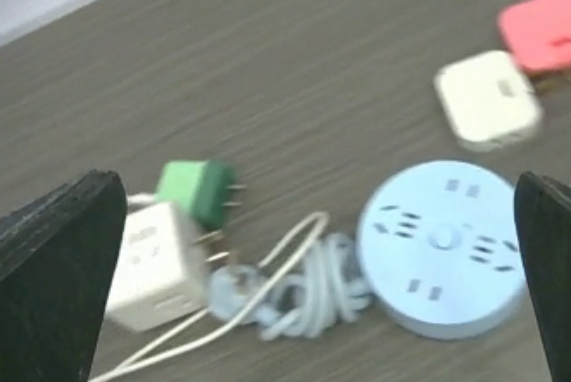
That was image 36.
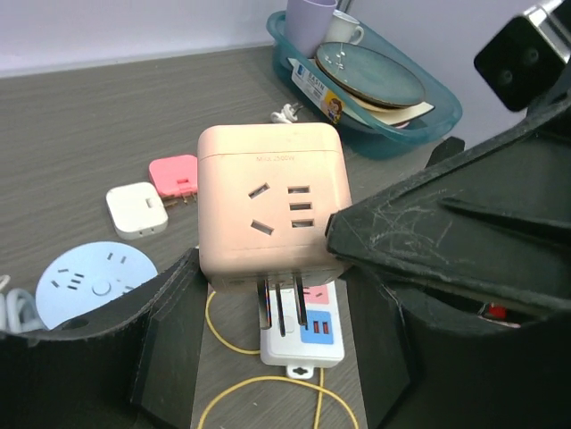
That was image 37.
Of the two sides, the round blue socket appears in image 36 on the right.
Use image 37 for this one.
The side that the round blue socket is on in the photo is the left.
